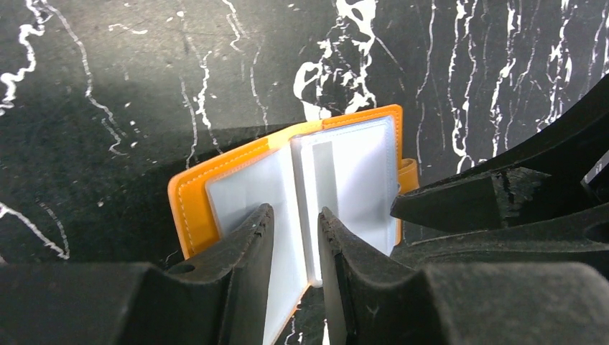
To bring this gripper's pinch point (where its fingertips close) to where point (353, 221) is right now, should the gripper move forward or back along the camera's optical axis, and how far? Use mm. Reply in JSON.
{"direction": "forward", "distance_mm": 26}

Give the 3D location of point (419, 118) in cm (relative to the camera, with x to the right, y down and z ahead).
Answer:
(8.6, -4.1, 22.0)

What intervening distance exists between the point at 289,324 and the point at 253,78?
157mm

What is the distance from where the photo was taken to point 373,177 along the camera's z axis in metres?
0.177

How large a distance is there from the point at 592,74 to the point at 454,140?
0.245 metres

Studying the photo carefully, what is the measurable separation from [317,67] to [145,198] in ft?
0.361

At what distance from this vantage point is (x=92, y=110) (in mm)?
124

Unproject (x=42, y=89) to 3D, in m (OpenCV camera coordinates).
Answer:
(-0.096, -0.032, 0.114)

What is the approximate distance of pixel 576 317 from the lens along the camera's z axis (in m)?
0.030

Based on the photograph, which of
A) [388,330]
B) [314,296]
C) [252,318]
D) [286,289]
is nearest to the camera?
[388,330]

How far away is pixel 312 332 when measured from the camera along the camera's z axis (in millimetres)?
218

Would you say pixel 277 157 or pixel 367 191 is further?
pixel 367 191

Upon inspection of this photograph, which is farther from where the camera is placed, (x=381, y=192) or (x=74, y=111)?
(x=381, y=192)

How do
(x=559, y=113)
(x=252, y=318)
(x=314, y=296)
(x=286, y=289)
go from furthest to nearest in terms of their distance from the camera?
(x=559, y=113), (x=314, y=296), (x=286, y=289), (x=252, y=318)

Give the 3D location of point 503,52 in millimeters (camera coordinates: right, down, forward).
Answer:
(168, -102, 252)

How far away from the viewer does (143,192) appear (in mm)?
141

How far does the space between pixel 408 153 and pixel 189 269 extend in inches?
7.34

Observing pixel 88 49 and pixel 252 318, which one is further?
pixel 88 49

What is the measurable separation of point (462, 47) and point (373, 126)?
115mm

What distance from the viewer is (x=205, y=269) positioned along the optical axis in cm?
7.4

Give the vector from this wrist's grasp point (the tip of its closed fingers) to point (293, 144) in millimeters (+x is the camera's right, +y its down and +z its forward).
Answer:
(0, -34, 8)

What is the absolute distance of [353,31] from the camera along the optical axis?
176mm

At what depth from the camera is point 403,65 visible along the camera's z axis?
0.660ft

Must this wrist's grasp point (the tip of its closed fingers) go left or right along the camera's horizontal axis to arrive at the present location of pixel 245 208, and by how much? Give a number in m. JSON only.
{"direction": "left", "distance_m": 0.022}

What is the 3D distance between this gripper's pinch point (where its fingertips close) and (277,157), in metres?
0.028

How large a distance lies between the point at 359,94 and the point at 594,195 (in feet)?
0.413

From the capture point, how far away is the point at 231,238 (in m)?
0.100
